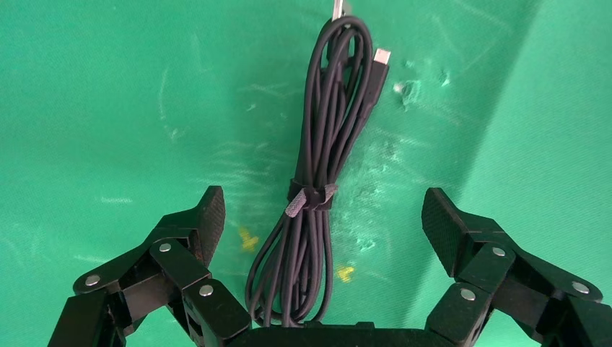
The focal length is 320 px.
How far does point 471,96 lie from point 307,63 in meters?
0.10

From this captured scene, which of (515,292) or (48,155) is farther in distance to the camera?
(48,155)

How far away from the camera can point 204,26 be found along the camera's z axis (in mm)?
177

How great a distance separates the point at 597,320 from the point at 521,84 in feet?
0.48

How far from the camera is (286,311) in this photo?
0.18 m

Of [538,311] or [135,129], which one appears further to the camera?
[135,129]

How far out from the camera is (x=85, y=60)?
18.0 cm

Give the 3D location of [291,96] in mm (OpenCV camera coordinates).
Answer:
(-9, -47, 183)

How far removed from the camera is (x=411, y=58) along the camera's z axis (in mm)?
179

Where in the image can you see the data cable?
(317,194)

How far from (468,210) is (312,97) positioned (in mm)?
121

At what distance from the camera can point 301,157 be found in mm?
167

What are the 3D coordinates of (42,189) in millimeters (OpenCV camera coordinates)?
(-164, 8, 194)

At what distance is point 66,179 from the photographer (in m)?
0.19

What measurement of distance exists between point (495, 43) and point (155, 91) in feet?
0.65

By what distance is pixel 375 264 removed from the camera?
20.2cm

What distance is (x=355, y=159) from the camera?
0.622 ft
